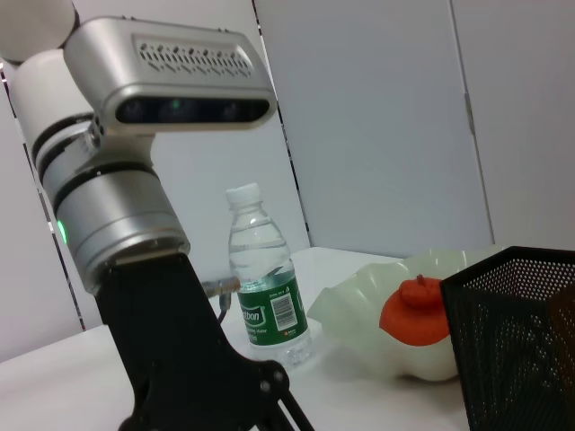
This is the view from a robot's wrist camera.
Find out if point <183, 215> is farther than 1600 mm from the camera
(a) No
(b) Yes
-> (a)
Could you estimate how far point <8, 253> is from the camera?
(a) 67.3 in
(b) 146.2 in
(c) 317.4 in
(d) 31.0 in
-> (d)
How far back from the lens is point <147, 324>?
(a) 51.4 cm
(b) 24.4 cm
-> (b)
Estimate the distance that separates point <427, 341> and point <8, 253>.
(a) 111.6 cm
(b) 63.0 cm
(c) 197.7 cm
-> (b)
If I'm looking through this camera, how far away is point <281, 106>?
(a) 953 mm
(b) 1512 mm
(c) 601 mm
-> (a)
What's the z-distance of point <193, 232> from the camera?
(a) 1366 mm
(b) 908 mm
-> (b)
